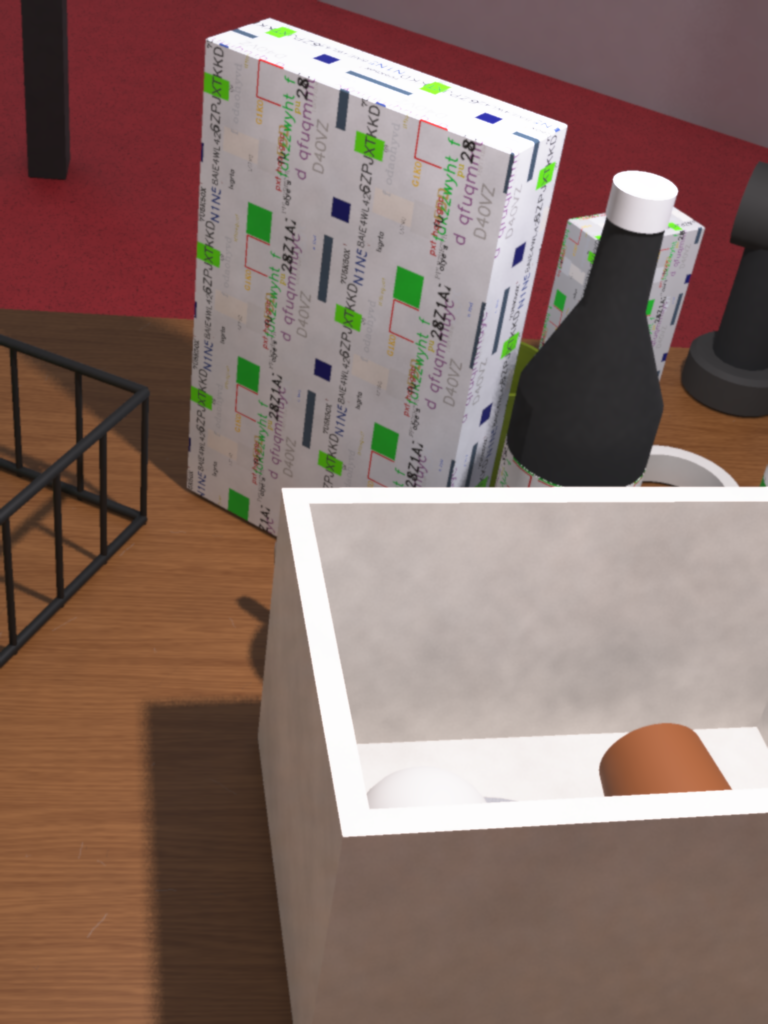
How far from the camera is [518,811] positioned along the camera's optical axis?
1.583ft

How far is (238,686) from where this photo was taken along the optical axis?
75.2 cm

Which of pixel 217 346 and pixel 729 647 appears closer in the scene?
pixel 729 647

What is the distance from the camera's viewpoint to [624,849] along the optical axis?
0.50 meters

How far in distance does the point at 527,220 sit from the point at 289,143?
13.4 cm

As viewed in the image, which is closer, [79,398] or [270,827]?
[270,827]

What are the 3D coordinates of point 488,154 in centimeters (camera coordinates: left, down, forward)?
(-5.0, -17.2, 63.8)

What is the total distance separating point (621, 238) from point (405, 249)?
0.403 ft

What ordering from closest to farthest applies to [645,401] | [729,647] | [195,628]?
[645,401], [729,647], [195,628]

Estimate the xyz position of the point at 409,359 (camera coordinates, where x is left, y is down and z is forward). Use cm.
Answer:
(-1.4, -8.3, 72.5)

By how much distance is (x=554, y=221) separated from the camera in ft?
9.97

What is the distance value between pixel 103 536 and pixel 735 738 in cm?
39.2

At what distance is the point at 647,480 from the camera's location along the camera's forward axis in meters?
0.96

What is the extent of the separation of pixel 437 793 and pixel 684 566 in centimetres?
19.2

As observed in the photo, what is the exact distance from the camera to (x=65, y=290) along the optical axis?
2523 mm

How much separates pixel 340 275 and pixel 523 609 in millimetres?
208

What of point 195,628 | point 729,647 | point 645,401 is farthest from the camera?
point 195,628

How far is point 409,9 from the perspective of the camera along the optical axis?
3938 mm

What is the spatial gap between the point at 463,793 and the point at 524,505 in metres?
0.14

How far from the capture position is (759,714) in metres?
0.76

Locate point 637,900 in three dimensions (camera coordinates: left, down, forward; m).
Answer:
(-0.099, 0.152, 0.520)

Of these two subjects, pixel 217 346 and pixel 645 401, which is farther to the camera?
pixel 217 346

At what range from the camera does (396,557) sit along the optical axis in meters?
0.64
